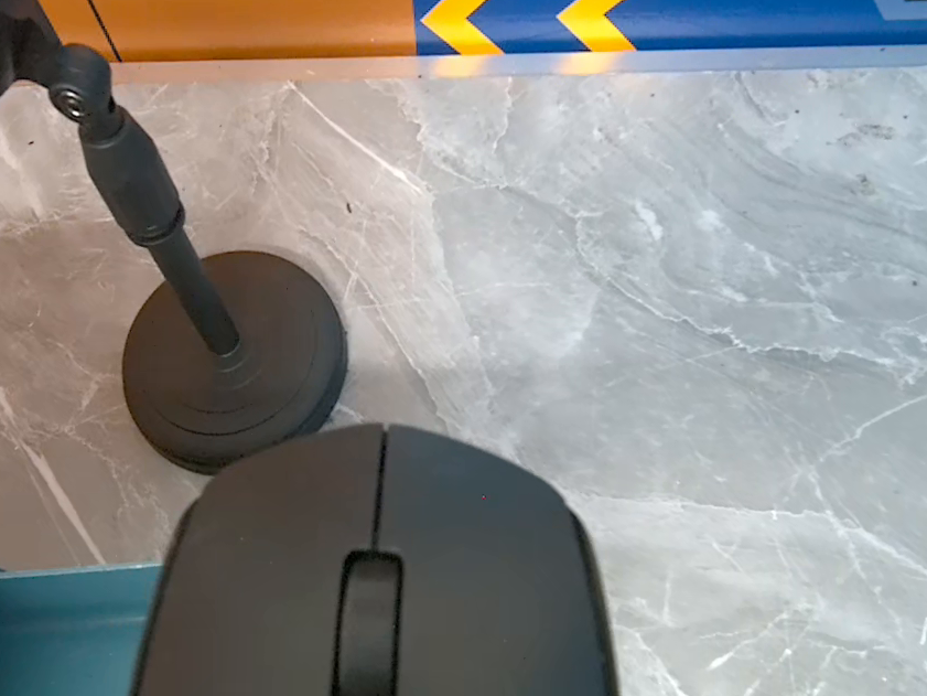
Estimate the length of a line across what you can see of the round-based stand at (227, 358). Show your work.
True size: about 11.1 cm
Opposite edges: (127, 400), (337, 312)
Size in the image = sqrt((337 - 127)^2 + (400 - 312)^2) = 228 px
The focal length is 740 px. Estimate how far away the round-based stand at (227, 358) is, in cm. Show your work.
Depth = focal length * true size / size in the image = 740 * 11.1 / 228 = 36.0 cm
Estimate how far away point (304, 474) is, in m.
0.089
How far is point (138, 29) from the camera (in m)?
0.478
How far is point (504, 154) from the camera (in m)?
0.422
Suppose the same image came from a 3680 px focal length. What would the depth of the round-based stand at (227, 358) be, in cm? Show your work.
Depth = focal length * true size / size in the image = 3680 * 11.1 / 228 = 179.2 cm
